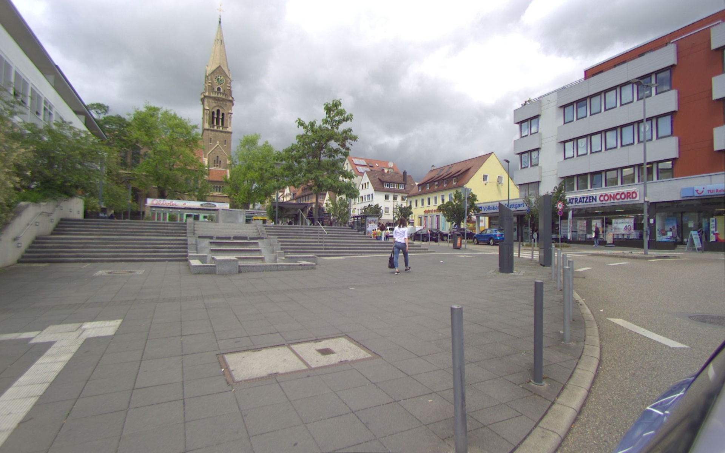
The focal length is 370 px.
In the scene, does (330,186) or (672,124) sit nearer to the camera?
(330,186)

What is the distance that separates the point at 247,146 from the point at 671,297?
231 feet

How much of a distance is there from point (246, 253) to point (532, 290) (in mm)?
11808

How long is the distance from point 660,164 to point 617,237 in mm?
6577

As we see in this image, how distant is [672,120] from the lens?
98.3ft

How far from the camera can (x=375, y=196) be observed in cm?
7588

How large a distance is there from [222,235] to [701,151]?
112 feet

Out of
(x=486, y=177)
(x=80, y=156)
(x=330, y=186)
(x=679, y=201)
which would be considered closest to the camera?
(x=80, y=156)

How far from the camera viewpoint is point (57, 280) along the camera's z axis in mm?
9242

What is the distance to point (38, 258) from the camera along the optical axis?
12.8 metres

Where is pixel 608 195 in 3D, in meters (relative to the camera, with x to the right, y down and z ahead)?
(20.91, -2.14, 31.23)

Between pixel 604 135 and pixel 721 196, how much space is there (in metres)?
11.7

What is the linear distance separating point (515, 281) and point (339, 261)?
278 inches

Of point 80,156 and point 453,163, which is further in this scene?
point 453,163

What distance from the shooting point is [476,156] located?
6175cm

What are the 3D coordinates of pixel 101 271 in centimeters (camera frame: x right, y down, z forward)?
(-758, 140, 1111)

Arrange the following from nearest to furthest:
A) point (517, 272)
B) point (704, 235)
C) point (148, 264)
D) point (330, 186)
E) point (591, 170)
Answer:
point (517, 272), point (148, 264), point (330, 186), point (704, 235), point (591, 170)

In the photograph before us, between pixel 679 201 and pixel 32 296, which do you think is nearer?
pixel 32 296

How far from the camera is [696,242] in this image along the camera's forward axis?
2563cm

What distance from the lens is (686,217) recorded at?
27.3 meters

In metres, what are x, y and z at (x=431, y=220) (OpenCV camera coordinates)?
(12.67, -0.33, 64.03)

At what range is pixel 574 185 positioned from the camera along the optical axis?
39.5 m

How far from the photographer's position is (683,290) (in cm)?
882
